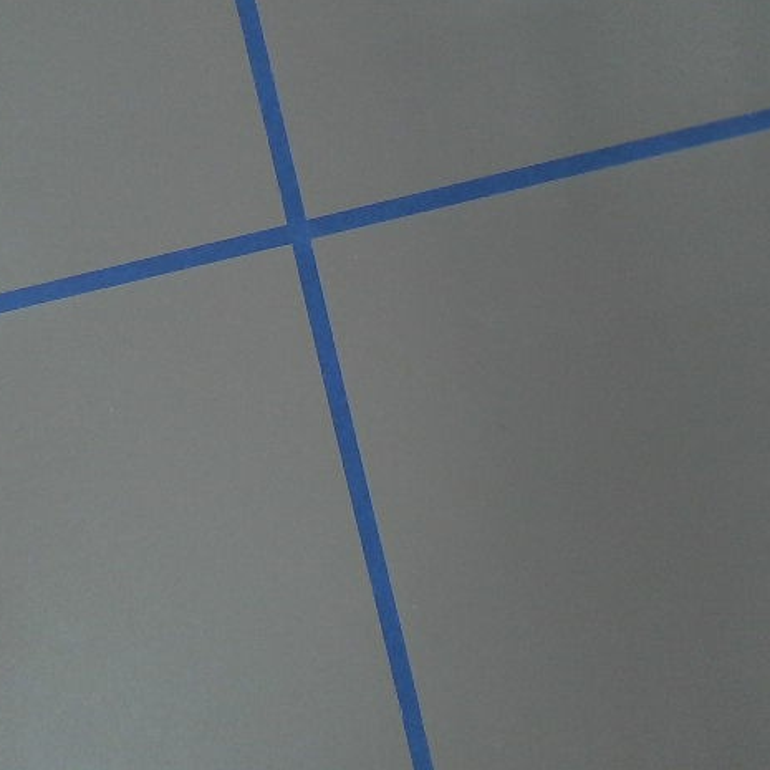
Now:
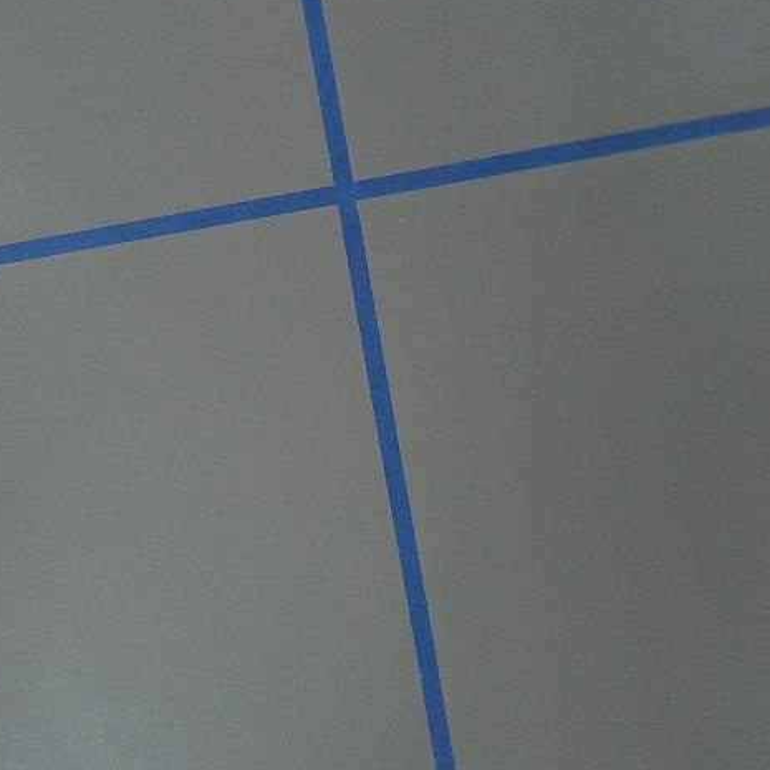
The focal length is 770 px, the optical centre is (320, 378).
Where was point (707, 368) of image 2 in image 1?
[678, 389]
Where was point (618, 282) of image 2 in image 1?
[581, 307]
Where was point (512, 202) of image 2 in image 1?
[469, 232]
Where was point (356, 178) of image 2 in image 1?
[309, 216]
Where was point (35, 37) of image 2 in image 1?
out of view
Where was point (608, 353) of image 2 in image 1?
[575, 380]
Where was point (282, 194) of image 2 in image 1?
[235, 237]
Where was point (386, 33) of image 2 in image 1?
[331, 68]
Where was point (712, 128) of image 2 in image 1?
[669, 145]
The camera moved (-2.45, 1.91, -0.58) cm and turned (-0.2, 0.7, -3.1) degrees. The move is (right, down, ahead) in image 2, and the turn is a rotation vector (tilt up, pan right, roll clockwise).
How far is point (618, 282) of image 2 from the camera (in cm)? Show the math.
Same point in image 1: (581, 307)
Lens distortion: small
With the camera's turn undone = (581, 307) rotated by (0.2, -0.7, 3.1) degrees = (574, 318)
Parallax in x = 574 − 618 = -44 px
Pixels from centre = 574 − 320 = 254 px
Depth = (focal length × move right − pixels from centre × move ahead) / parallax = (770 × (-2.45) − 254 × (-0.58)) / (-44) = (-1886.5 − (-147.32)) / (-44) = -1739.18 / (-44) = 39.5 cm
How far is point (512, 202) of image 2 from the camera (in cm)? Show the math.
Same point in image 1: (469, 232)
Lens distortion: small
With the camera's turn undone = (469, 232) rotated by (0.2, -0.7, 3.1) degrees = (467, 238)
Parallax in x = 467 − 512 = -45 px
Pixels from centre = 467 − 320 = 147 px
Depth = (focal length × move right − pixels from centre × move ahead) / parallax = (770 × (-2.45) − 147 × (-0.58)) / (-45) = (-1886.5 − (-85.26)) / (-45) = -1801.24 / (-45) = 40.0 cm
